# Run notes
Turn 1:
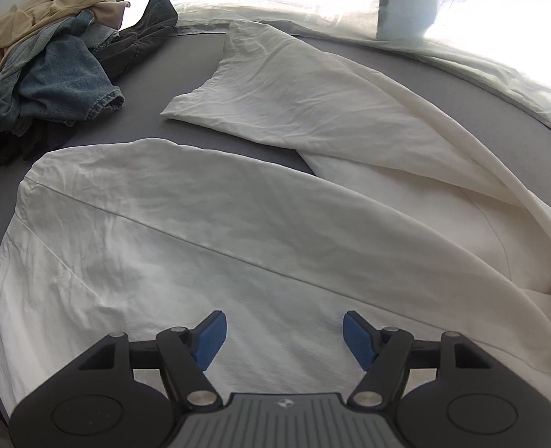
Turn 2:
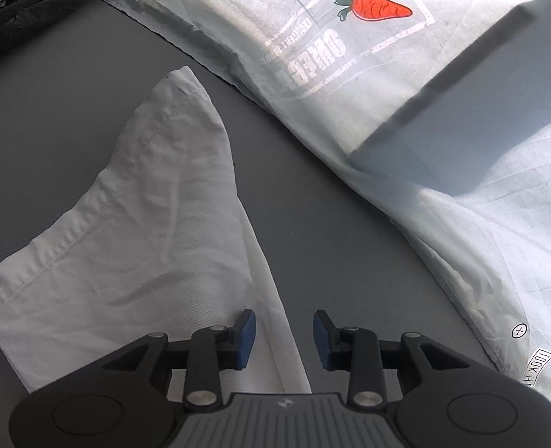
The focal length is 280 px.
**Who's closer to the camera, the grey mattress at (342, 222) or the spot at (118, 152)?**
the spot at (118, 152)

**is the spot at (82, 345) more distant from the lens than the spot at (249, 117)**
no

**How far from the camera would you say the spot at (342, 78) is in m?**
0.24 m

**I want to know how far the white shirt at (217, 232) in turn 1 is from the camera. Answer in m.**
0.20 m

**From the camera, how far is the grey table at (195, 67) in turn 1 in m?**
0.41 m

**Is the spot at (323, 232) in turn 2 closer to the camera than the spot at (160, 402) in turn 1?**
no

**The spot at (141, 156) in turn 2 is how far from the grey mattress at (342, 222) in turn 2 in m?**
0.18 m

